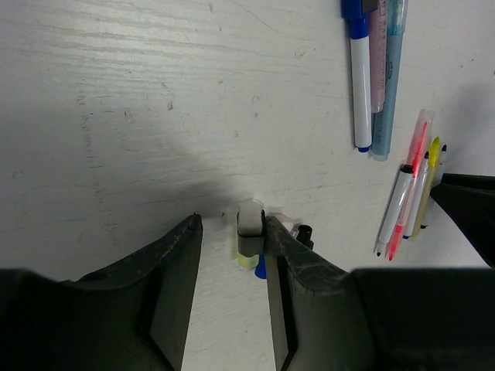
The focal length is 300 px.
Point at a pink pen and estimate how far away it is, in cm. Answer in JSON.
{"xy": [420, 143], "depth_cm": 24.3}
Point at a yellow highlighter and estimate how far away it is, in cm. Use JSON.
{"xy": [435, 147], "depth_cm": 25.5}
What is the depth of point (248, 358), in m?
0.23
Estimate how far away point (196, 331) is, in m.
0.18
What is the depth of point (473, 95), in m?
0.27
